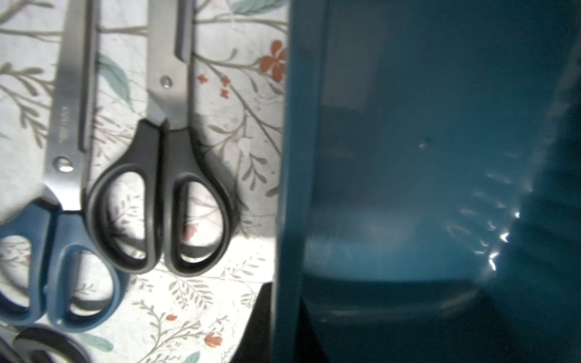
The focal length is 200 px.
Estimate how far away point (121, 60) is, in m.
0.089
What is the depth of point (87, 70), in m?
0.087
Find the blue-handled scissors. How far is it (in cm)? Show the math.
Position in the image: (53, 227)
Edge pixels: (64, 28), (64, 330)
Span in the image = 330 − 28 = 302 px
Physical span ≈ 14.4 cm
Depth = focal length × physical span ÷ span in the image = 200 × 14.4 ÷ 302 = 9.5 cm
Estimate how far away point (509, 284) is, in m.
0.131
